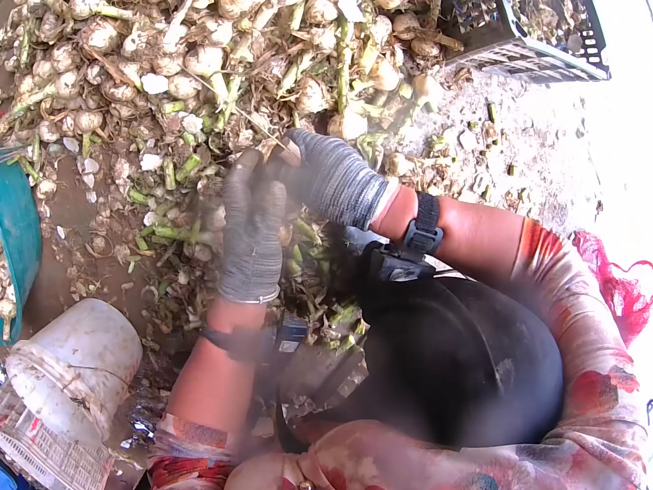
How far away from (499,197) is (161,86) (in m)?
0.654

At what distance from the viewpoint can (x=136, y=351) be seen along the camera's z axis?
1.766ft

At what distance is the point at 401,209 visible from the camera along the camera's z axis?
272mm

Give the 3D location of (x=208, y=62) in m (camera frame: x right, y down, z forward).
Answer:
(-0.145, -0.242, 0.317)

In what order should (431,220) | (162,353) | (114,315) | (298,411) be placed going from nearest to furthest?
(431,220) < (114,315) < (162,353) < (298,411)

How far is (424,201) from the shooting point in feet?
0.892

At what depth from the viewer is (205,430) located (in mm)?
238

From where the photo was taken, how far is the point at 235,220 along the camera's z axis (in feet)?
0.911

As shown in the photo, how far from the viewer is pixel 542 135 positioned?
0.529 metres

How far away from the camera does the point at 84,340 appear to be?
1.321ft

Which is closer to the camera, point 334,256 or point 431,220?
point 431,220

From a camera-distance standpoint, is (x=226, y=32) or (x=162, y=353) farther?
(x=162, y=353)

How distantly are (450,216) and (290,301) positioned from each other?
35.8cm

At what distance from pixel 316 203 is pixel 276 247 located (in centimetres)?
5.7

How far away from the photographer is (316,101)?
401mm

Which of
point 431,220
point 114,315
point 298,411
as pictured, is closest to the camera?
point 431,220

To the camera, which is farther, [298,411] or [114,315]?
[298,411]

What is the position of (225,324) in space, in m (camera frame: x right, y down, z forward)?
(-0.096, 0.076, 0.270)

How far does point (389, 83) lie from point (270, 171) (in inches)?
10.65

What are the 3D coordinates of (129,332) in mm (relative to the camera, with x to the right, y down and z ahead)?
(-425, 191, 530)

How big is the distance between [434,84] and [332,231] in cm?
31.2

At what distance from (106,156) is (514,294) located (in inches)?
25.49

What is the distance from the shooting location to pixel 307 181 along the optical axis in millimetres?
289
